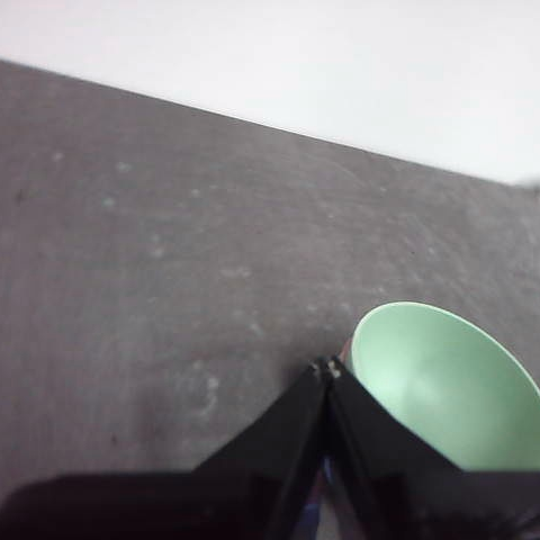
<question>How far do I need to slide sideways to line up with the green bowl at pixel (443, 377)?
(1) right: 9.5 cm (2) left: 9.5 cm</question>
<answer>1</answer>
<question>What is the depth gap between the gripper fingertips and the green bowl at pixel (443, 377), along the approach direction only?
(1) 24.2 cm (2) 42.0 cm</question>
<answer>1</answer>
